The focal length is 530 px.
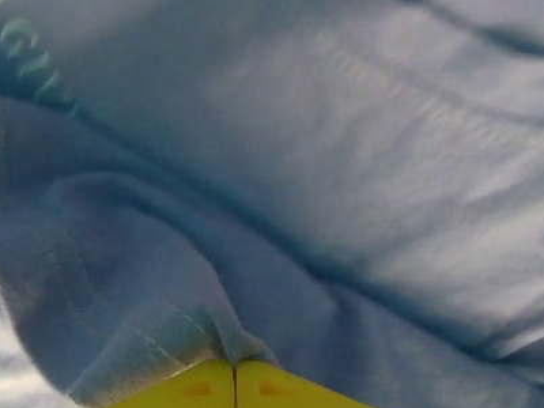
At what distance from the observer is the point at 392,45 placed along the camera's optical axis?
0.137 metres

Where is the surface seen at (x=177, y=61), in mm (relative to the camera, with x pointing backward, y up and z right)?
(-145, 39, -26)

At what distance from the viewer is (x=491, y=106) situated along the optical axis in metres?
0.143

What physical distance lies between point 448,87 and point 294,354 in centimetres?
8.9

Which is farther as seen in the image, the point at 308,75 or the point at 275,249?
the point at 275,249

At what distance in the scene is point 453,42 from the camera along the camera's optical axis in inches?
5.33

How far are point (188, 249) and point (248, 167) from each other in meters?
0.031

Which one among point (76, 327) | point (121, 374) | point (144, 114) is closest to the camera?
point (121, 374)

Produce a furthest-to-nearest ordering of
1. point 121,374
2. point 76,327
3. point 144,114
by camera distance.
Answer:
point 144,114
point 76,327
point 121,374

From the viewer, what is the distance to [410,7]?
0.132 m

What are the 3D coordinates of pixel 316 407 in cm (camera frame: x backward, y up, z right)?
(-7.4, -2.8, 0.6)

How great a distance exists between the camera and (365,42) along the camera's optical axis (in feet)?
0.452

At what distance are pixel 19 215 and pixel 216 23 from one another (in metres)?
0.075

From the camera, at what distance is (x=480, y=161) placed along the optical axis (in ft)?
0.495

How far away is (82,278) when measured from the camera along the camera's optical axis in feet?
0.438

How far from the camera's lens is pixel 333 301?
0.172m

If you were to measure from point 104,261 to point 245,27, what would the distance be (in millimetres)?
72

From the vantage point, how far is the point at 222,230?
0.524 ft

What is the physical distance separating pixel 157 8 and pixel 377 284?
107 mm

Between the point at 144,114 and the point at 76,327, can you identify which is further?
the point at 144,114

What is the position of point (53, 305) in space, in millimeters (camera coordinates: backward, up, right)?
(-129, -25, -54)

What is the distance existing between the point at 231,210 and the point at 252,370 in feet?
0.278
